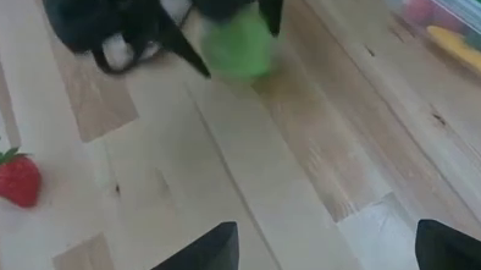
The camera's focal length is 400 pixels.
left or right the small red toy strawberry at (9, 171) = left
